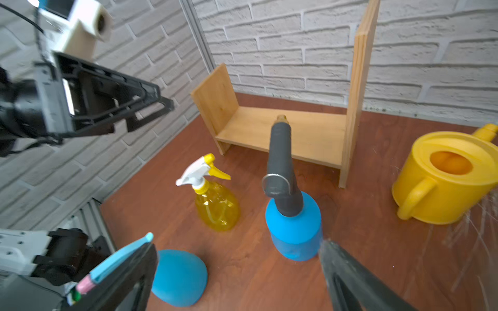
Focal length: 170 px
Considering the yellow watering can and the blue pump sprayer, the one nearest the gripper tips turns out to be the blue pump sprayer.
Looking down the gripper's axis, the fingertips are behind the yellow trigger bottle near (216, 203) by 8.9 in.
For alignment with the yellow trigger bottle, the direction of travel is left.
